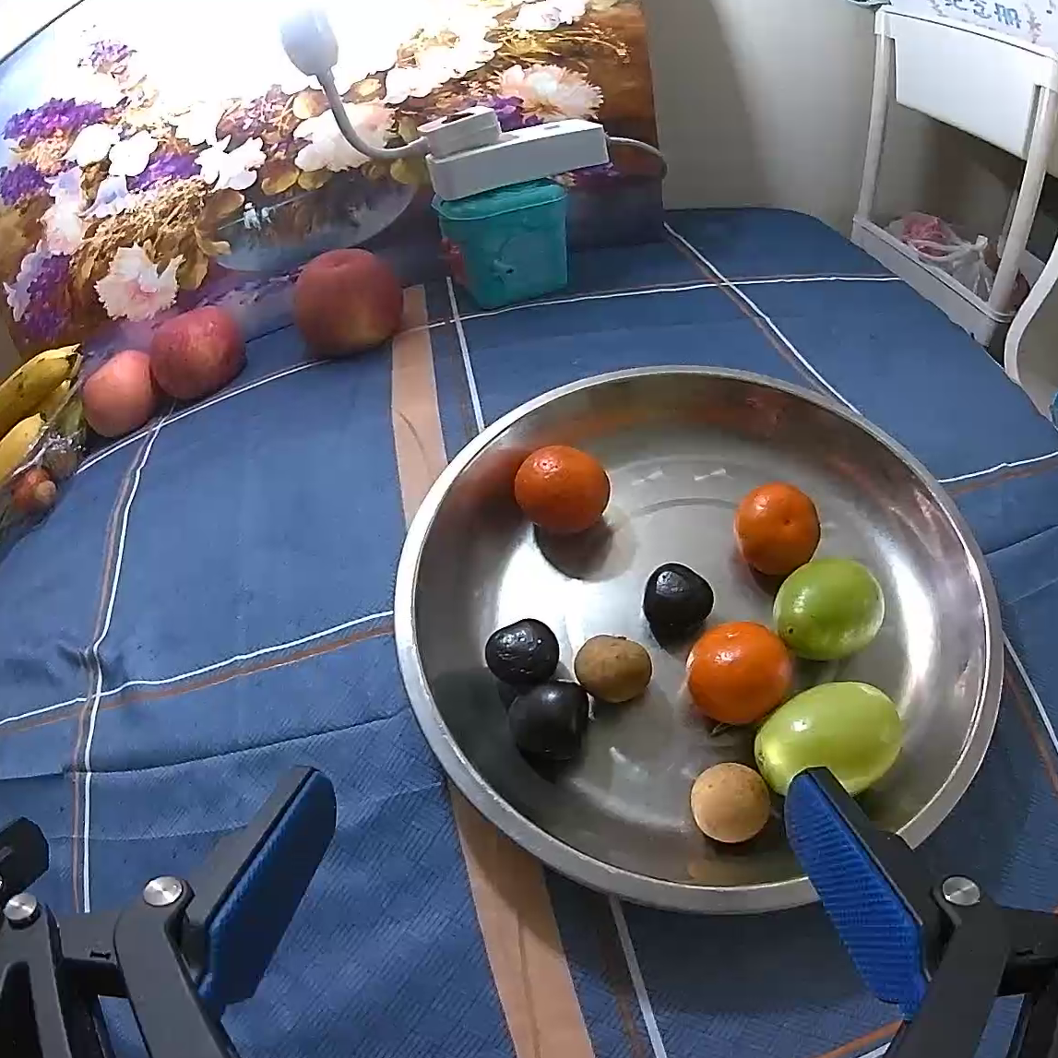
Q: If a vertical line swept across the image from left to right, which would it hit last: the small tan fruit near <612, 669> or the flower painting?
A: the small tan fruit
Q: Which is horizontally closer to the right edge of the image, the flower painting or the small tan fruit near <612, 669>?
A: the small tan fruit
